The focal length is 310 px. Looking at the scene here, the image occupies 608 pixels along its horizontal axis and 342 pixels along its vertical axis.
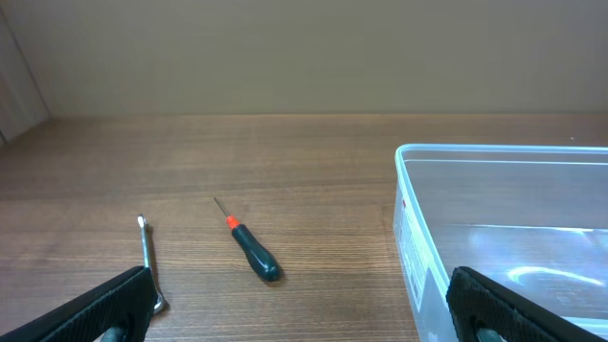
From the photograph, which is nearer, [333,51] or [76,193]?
[76,193]

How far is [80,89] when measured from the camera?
60.9cm

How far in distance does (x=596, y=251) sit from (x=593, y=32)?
43.4 cm

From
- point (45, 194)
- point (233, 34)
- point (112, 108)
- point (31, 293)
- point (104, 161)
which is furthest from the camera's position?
point (112, 108)

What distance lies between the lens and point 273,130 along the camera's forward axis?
1.843 ft

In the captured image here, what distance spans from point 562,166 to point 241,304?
13.17 inches

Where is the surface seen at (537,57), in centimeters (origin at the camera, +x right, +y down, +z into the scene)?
(42.4, -20.5, 55.8)

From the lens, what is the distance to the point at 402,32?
21.24 inches

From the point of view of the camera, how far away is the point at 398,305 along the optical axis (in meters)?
0.271

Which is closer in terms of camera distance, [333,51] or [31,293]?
[31,293]

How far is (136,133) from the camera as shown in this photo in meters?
0.564

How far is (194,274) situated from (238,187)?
0.144 metres

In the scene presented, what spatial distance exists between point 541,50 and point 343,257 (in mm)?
543

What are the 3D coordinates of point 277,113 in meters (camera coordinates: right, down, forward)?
(-0.054, -0.116, 0.628)

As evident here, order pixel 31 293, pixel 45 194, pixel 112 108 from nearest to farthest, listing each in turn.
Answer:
pixel 31 293
pixel 45 194
pixel 112 108

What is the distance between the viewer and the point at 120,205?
15.48 inches

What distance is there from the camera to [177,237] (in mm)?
344

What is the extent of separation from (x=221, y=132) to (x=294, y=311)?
374 millimetres

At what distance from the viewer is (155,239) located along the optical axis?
0.342 m

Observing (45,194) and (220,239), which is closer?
(220,239)

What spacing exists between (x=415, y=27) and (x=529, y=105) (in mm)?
289

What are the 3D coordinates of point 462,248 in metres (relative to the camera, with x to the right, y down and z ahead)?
(0.166, 0.081, 0.322)

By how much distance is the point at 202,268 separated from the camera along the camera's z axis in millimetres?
308
